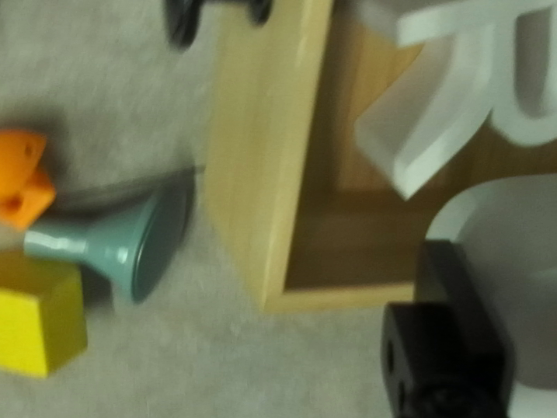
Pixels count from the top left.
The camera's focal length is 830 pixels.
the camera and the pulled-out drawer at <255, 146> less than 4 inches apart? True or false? false
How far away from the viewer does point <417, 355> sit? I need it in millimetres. 131 millimetres, roughly.
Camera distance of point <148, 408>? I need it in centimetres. That's 42.1 centimetres.
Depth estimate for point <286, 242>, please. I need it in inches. The depth is 8.7 inches.
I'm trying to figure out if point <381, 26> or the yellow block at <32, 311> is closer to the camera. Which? Point <381, 26> is the nearer one.
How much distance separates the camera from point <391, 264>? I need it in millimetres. I'd estimate 251 millimetres.
